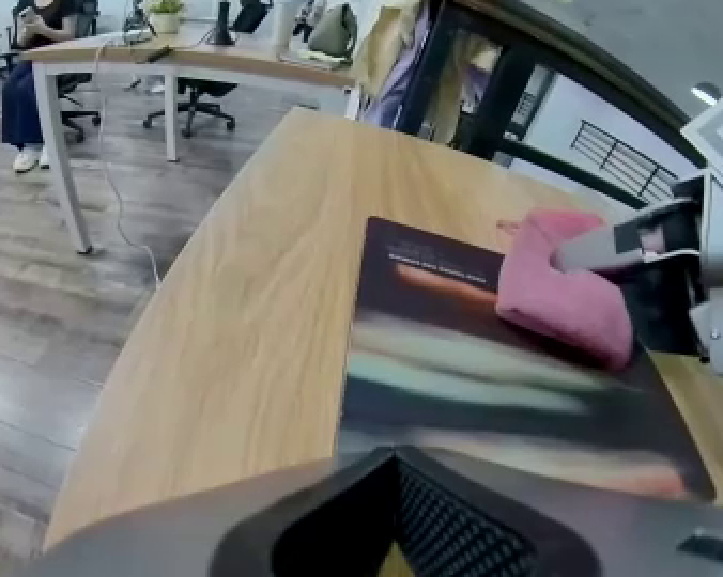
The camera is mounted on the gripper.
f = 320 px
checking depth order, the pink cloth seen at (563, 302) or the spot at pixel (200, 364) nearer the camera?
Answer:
the spot at pixel (200, 364)
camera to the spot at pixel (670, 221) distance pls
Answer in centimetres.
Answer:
13 centimetres
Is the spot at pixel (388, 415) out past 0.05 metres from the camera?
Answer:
yes
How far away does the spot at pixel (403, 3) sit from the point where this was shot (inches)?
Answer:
17 inches
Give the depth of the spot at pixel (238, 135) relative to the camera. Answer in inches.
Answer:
87 inches
